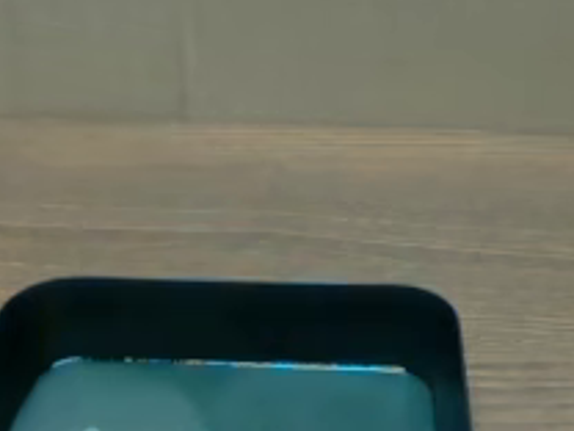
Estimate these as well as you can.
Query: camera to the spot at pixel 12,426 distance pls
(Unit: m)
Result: 0.370 m
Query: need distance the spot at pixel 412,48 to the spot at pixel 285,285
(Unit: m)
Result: 0.279 m
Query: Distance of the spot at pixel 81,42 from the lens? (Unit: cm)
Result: 64.0 cm
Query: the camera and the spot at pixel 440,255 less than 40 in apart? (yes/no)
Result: yes
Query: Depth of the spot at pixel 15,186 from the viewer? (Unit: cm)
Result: 56.6 cm
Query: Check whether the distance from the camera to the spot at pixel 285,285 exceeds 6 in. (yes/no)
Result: yes
